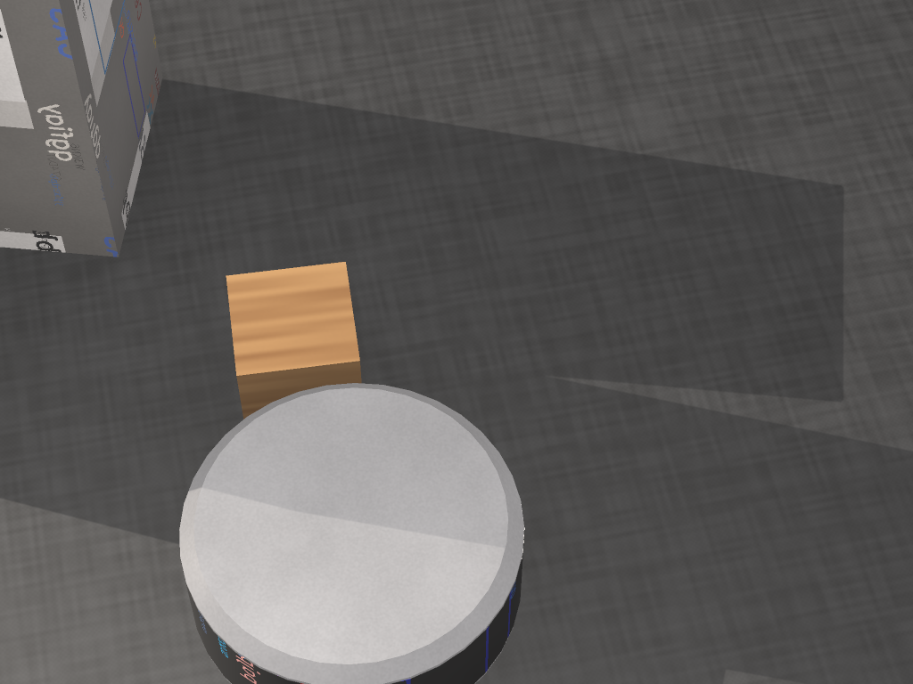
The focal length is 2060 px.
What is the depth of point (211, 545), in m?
0.500
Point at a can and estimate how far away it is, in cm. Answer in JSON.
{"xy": [353, 542], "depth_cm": 50.0}
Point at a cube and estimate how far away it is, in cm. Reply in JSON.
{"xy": [291, 332], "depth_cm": 53.8}
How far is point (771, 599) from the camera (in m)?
0.530
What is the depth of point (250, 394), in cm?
53.9
